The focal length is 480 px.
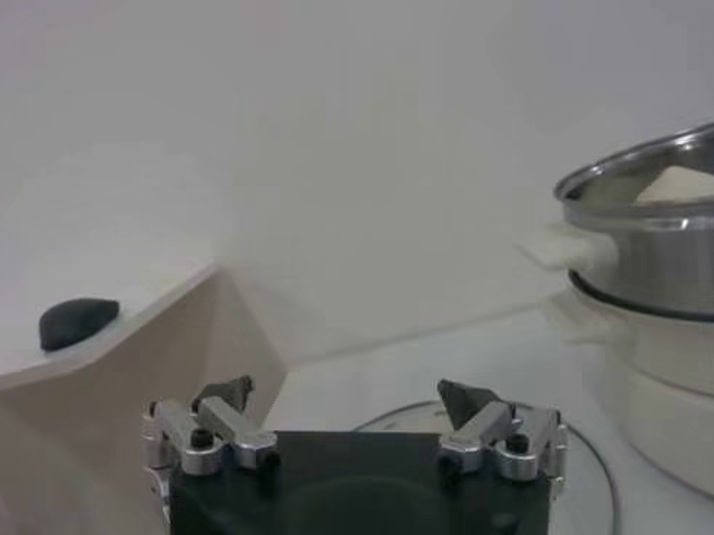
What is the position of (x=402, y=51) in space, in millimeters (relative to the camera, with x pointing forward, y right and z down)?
(645, 59, -289)

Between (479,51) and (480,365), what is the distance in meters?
0.407

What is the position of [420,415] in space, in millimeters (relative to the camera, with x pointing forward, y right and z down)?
(539, 71, 165)

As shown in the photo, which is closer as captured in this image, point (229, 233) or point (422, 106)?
point (422, 106)

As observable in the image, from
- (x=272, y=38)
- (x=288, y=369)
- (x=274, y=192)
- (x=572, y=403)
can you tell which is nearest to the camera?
(x=572, y=403)

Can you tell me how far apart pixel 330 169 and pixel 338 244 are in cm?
11.4

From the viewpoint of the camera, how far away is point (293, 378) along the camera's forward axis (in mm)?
746

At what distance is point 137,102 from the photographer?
0.705 m

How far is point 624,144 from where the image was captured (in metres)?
0.650

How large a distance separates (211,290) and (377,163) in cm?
34.1

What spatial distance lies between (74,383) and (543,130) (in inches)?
35.62

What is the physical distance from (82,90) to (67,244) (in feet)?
0.844

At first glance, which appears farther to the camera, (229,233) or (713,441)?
(229,233)

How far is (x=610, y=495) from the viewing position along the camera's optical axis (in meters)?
0.381

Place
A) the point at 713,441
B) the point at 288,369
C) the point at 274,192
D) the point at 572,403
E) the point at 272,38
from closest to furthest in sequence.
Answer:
the point at 713,441 < the point at 572,403 < the point at 272,38 < the point at 274,192 < the point at 288,369

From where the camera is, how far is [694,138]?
459 mm

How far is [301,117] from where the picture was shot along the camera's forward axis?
68.5 cm

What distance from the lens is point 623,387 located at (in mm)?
401

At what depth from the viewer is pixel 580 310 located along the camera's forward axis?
15.39 inches

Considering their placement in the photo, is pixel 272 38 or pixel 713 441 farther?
pixel 272 38

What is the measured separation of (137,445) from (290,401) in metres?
0.422

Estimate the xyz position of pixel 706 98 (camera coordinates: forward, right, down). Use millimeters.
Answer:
(618, 433, -210)

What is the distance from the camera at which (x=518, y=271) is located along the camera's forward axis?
71.1 cm
